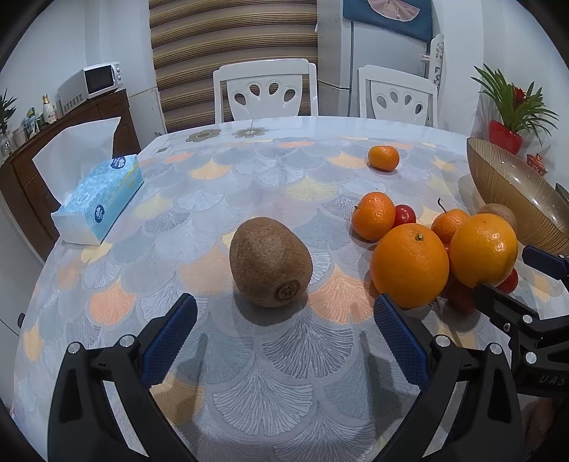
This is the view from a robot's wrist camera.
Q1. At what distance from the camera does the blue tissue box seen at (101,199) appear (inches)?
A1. 7.4

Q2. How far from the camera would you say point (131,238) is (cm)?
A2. 19.4

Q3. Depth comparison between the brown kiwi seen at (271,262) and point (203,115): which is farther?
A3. point (203,115)

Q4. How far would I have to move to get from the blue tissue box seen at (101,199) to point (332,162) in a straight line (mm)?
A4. 300

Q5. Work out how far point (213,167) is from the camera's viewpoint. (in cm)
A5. 29.0

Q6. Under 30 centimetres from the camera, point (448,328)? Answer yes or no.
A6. Yes.

